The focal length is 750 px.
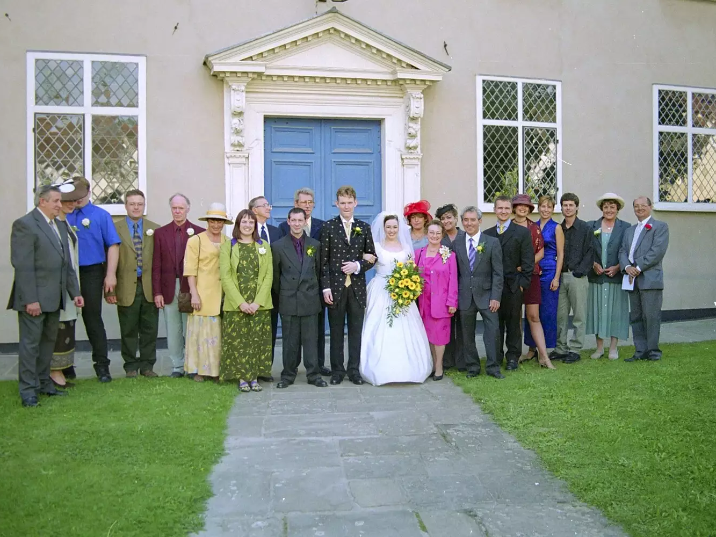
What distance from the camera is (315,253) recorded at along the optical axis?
7760 mm

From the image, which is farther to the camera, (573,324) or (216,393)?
(573,324)

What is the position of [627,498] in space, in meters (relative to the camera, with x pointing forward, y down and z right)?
(4.42, 1.36, 1.60)

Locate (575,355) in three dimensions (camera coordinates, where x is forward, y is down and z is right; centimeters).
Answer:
(887, 103, 258)

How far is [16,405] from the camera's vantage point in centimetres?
658

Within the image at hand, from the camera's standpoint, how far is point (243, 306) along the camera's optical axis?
7508mm

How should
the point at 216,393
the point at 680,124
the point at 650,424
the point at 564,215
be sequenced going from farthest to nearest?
the point at 680,124 > the point at 564,215 > the point at 216,393 > the point at 650,424

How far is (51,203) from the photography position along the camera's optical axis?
6878 mm

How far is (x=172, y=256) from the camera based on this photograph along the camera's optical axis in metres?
7.91

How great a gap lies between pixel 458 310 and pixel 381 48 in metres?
4.02

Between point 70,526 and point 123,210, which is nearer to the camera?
point 70,526

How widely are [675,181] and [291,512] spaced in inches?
392

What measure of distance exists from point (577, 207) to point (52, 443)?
611 cm

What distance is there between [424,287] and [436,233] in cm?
61

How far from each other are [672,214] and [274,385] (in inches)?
301

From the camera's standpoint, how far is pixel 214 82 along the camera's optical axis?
1001 centimetres

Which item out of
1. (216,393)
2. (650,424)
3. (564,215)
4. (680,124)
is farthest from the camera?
(680,124)

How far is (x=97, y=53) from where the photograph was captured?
9.73 m

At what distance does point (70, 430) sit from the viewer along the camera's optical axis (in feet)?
18.7

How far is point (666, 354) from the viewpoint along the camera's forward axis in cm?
907

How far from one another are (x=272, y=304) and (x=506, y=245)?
8.59 feet

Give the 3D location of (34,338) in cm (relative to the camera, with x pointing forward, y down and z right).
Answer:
(670, 62, -286)

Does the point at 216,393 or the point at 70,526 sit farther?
the point at 216,393
